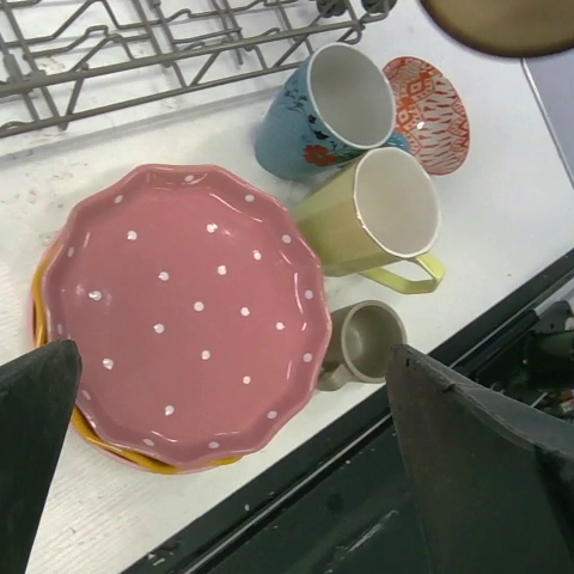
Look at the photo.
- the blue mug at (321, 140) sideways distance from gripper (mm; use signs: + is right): +54
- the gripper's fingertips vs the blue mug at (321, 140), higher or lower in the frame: lower
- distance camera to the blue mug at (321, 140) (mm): 371
